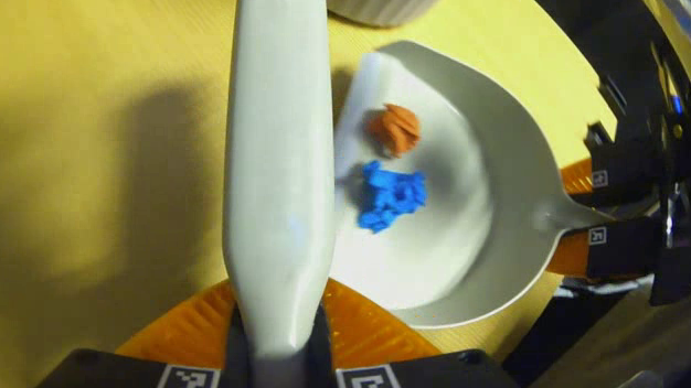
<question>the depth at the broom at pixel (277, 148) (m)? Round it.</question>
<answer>0.10m.</answer>
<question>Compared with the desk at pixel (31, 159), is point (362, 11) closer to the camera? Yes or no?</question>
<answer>No.</answer>
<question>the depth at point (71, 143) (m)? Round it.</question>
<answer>0.17m.</answer>
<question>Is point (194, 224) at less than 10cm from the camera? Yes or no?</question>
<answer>No.</answer>
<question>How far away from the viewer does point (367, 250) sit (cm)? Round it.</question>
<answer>24cm.</answer>
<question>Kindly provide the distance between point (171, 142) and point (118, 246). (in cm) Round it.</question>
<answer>8cm.</answer>
